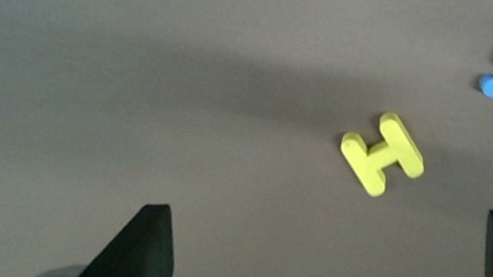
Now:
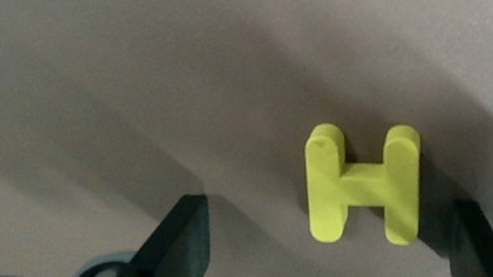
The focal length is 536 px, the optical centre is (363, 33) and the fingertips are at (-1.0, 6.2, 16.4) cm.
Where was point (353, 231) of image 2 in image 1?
[391, 183]
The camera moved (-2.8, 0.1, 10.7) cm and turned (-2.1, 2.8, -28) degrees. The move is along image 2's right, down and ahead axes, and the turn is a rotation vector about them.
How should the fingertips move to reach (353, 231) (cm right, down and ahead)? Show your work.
In image 1: (391, 183)
Lens distortion: small
Corrected for the turn = (391, 183) rotated by (2.1, -2.8, 28) degrees = (297, 152)
Disparity in y = 152 − 231 = -79 px
Pixels from centre = 152 − 33 = 119 px
Depth = (focal length × move down − pixels from centre × move ahead) ÷ disparity = (536 × 0.1 − 119 × 10.7) ÷ (-79) = (53.6 − 1273.3) ÷ (-79) = -1219.7 ÷ (-79) = 15.4 cm
Right of the camera = (x − centre x) × depth ÷ focal length = (353 − 363) × 15.4 ÷ 536 = -0.3 cm
Down from the camera = (y − centre y) × depth ÷ focal length = (231 − 33) × 15.4 ÷ 536 = 5.7 cm
From the fingertips = (right, down, depth) − fingertips = (-0.3, 5.7, 15.4) − (-1.0, 6.2, 16.4) = (0.7, -0.5, -1.0) cm
Would the fingertips close on that exact spot? yes
